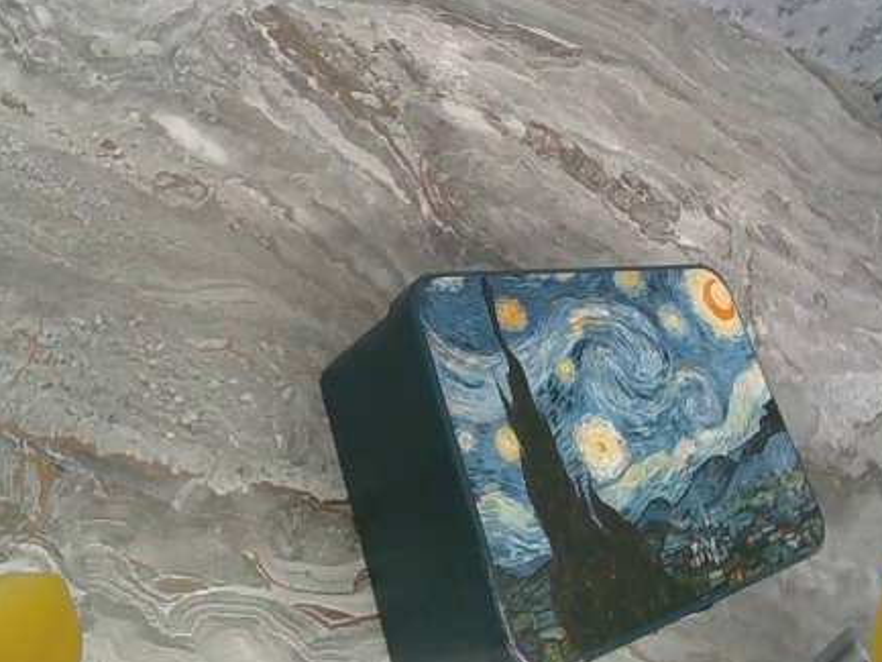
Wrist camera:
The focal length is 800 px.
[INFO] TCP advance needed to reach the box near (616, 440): 16 cm.
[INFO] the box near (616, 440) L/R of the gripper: Right.
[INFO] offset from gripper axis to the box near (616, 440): Right by 5 cm and down by 9 cm.
